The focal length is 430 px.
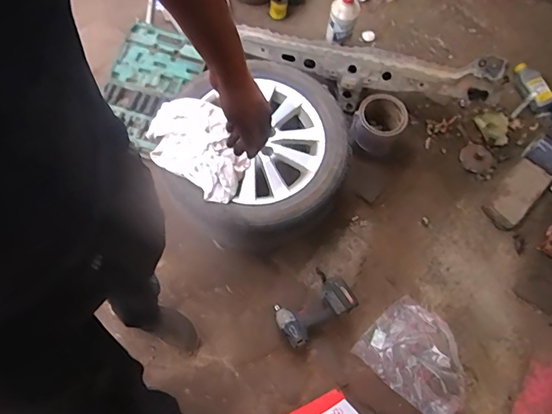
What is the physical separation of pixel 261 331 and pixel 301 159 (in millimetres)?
547

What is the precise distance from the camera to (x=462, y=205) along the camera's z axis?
1.515 m

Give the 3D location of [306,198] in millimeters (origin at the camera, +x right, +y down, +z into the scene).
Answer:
(87, -22, 1285)

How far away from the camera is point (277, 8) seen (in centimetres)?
181.6

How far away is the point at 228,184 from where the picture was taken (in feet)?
4.149

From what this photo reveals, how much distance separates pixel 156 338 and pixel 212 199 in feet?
1.465

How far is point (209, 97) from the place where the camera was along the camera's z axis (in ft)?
4.652

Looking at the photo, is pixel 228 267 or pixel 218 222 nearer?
pixel 218 222

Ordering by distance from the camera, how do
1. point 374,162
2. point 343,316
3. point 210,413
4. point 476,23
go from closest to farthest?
1. point 210,413
2. point 343,316
3. point 374,162
4. point 476,23

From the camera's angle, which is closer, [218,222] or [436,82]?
[218,222]

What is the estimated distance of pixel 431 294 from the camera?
1.381 metres

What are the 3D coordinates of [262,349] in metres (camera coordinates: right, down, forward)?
(-0.041, 0.431, 1.263)

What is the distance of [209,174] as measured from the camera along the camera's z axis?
126.8cm

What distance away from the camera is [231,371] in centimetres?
123.1

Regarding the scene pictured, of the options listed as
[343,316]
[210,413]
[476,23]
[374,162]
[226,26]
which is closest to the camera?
[226,26]

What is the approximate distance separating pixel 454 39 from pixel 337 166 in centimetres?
94.3

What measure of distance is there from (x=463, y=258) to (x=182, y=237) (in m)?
0.925

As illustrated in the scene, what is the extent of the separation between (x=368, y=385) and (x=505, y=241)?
65.5 cm

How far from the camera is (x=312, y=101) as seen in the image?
1456mm

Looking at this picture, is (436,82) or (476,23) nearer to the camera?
(436,82)

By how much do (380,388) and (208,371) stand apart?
50.6 cm

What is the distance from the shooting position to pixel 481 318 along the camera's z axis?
1321 millimetres

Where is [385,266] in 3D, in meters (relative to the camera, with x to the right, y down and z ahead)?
(0.361, 0.200, 1.432)
